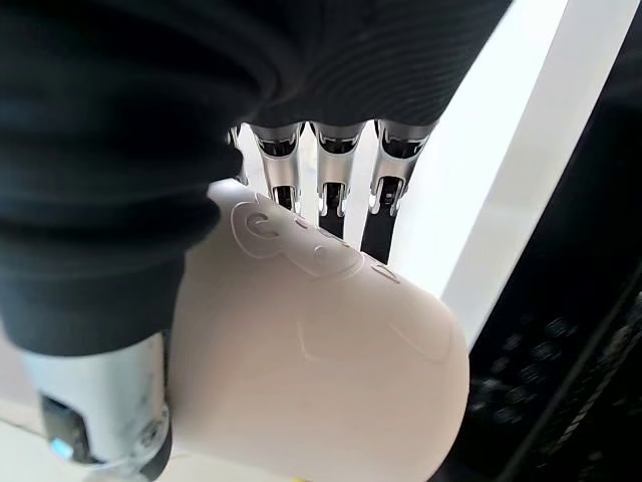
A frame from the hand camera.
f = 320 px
1. Depth-wise, which is further back, the surface at (307, 432) or the surface at (60, 285)?
(a) the surface at (60, 285)
(b) the surface at (307, 432)
b
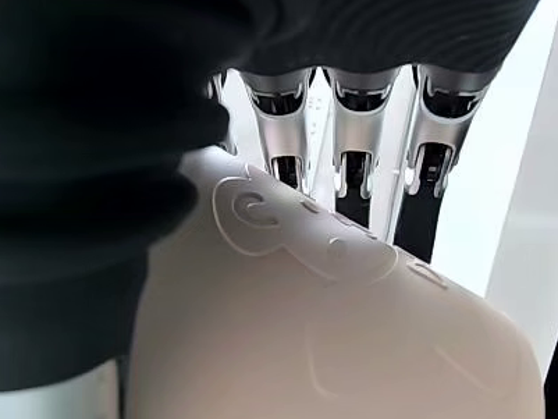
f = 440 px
2. Depth-wise, which is further back, the surface at (213, 415) or the surface at (536, 32)?
(a) the surface at (536, 32)
(b) the surface at (213, 415)
a
